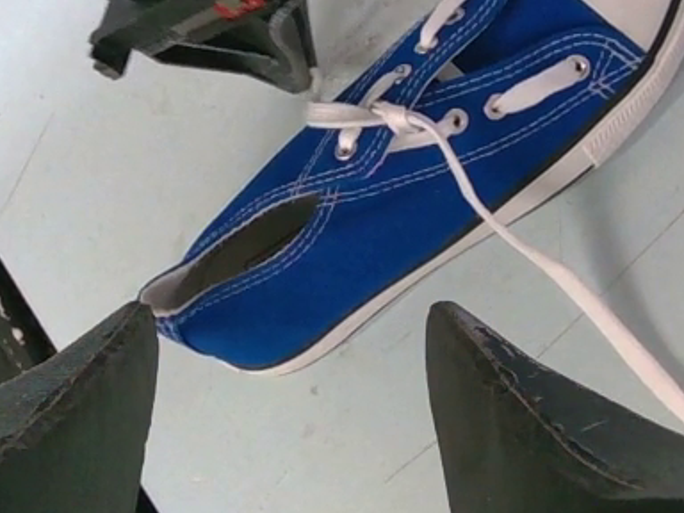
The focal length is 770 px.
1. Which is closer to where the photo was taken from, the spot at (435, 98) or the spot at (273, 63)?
spot at (435, 98)
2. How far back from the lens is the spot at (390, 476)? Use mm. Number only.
320
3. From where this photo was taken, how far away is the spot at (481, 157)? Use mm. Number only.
287
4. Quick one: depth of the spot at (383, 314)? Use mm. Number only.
330
